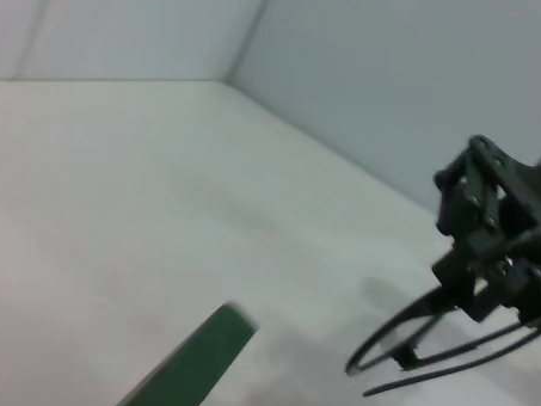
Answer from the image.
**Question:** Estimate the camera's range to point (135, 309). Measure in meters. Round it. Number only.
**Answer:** 0.40

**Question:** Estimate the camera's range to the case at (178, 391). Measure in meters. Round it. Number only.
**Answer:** 0.22

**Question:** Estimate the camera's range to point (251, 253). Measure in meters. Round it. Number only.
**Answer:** 0.53

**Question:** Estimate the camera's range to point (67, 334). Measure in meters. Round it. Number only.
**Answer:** 0.35

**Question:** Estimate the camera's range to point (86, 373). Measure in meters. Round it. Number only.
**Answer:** 0.33

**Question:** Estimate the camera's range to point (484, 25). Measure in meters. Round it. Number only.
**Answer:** 0.82

